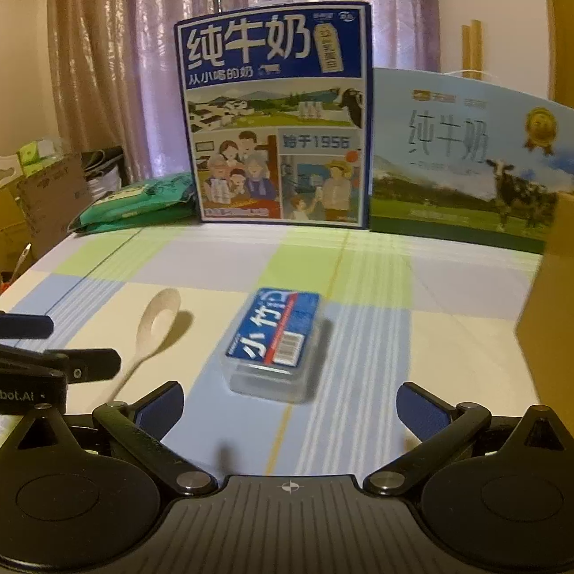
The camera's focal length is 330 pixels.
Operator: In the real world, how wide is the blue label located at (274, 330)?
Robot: It measures about 1.9 inches.
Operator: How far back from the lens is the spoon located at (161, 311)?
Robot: Around 10.5 inches.
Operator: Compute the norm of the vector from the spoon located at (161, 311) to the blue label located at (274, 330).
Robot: ~4.3 inches
